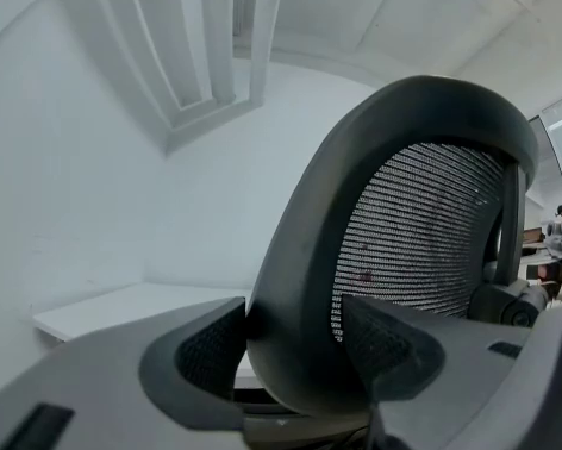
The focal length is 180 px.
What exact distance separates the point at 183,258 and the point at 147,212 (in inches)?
12.16

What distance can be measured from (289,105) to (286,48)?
96.2 centimetres

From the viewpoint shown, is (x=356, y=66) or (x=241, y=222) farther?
(x=356, y=66)

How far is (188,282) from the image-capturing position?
85.6 centimetres

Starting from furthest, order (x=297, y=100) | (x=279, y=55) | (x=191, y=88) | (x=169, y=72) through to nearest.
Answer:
(x=279, y=55) > (x=297, y=100) > (x=191, y=88) > (x=169, y=72)

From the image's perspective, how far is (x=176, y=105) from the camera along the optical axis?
3.011 ft

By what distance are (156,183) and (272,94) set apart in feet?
3.067

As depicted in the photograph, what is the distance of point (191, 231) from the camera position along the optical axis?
887 millimetres

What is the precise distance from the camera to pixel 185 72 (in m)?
0.740

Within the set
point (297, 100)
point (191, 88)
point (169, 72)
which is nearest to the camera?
point (169, 72)

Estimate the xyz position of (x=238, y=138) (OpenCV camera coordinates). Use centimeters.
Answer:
(-25.5, -50.8, 98.3)

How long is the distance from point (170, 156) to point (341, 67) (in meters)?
1.804

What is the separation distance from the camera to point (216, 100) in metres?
0.987

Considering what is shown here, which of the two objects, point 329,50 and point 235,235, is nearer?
point 235,235

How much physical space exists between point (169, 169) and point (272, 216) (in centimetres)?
64.1

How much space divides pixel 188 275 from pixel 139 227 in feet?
1.108

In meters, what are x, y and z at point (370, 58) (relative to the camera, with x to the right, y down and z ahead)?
(1.021, -1.908, 1.433)

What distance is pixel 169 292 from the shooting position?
71.1 centimetres

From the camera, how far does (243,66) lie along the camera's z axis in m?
1.061

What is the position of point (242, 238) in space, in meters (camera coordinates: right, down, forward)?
(-0.199, 0.071, 0.917)

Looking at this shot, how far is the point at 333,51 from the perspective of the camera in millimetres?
1373

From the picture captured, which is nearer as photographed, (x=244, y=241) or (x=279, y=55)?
(x=244, y=241)

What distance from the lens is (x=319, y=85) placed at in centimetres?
112.7
